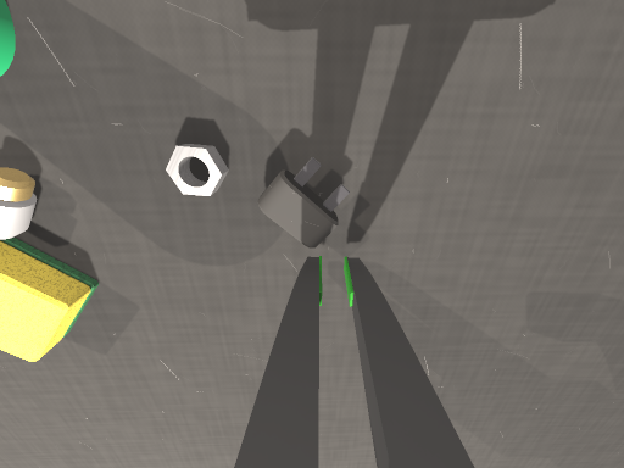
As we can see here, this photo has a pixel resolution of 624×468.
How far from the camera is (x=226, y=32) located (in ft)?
0.38

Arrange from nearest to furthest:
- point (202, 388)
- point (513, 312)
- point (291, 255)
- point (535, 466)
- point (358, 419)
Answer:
point (291, 255) < point (513, 312) < point (202, 388) < point (358, 419) < point (535, 466)

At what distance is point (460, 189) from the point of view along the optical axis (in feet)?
0.50

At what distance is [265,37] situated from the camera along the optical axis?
117mm

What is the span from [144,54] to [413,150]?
0.15 metres

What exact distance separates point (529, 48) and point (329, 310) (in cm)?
19.3

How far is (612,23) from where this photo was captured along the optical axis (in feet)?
0.39

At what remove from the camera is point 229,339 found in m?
0.20

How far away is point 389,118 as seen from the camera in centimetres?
13.4

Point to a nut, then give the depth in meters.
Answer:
[185, 174], 0.137 meters

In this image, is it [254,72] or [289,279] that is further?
[289,279]

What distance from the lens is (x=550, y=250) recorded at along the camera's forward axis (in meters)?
0.17

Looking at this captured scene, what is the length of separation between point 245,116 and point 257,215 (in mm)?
57

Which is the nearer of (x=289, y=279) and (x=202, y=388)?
(x=289, y=279)

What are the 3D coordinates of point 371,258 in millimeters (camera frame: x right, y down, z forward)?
(42, 18, 172)

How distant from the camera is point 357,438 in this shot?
10.73 inches

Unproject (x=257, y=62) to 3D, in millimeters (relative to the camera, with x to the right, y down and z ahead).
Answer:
(-27, -86, 122)

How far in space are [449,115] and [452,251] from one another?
0.09m

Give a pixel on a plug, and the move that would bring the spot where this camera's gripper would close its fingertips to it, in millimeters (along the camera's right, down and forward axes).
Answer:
[300, 206], offset (-20, -33, -31)
